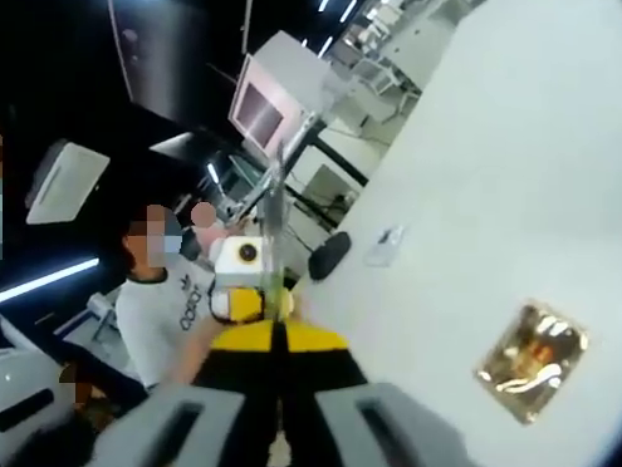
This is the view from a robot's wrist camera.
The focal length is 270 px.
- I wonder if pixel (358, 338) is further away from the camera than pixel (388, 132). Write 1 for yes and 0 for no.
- 0
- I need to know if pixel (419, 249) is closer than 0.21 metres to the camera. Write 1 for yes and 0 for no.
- 0
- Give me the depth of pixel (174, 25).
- Approximately 0.426 metres
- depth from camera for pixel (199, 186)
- Approximately 5.009 metres
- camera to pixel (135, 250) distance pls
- Approximately 0.693 metres
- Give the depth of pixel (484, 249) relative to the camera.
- Approximately 0.201 metres
